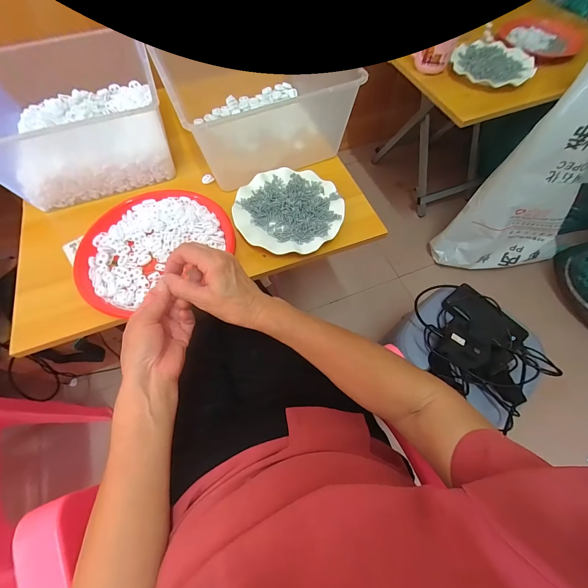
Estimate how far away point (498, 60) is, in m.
0.658
